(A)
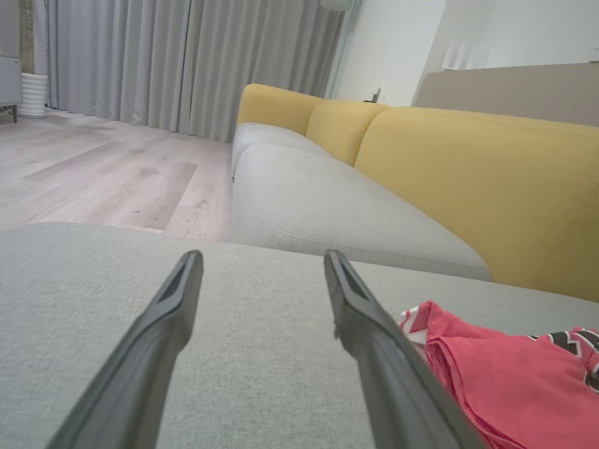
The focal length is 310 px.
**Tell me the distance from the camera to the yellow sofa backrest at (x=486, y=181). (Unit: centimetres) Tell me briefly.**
About 85.2 cm from the camera.

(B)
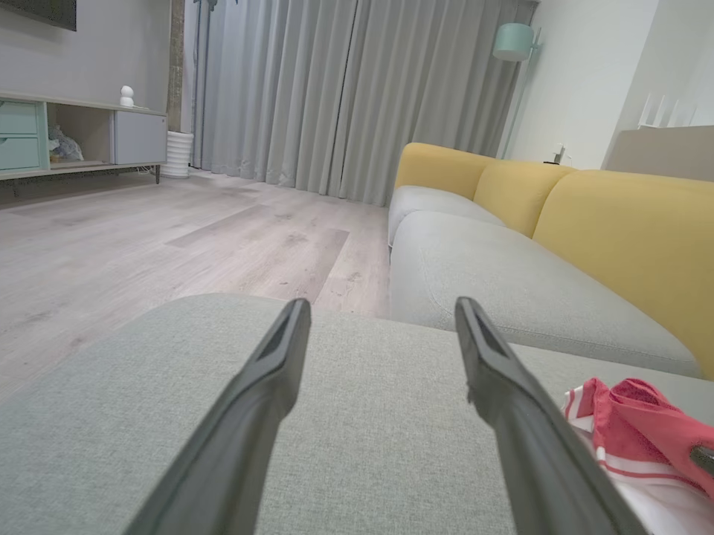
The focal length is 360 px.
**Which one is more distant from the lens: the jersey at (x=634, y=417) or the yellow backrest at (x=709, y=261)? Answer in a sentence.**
The yellow backrest is farther.

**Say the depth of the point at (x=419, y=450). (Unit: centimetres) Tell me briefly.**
Estimated at 25.3 cm.

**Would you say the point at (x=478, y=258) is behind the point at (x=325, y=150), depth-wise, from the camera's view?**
no

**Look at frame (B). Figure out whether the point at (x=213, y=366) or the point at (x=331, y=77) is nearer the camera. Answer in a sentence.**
The point at (x=213, y=366) is the nearer one.

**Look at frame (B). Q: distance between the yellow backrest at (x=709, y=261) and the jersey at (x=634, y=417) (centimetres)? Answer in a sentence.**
It comes to 74.2 cm.

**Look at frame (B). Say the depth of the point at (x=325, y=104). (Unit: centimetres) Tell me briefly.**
About 350.1 cm.

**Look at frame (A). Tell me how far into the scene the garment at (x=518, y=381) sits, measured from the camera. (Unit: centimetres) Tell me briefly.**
22.4 cm or so.

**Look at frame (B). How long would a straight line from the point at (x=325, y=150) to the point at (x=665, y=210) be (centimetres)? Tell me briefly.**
313.4 cm

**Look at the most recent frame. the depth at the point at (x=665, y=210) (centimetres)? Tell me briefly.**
86.0 cm, roughly.

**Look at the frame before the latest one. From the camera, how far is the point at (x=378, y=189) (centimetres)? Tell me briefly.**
Estimated at 105.9 cm.

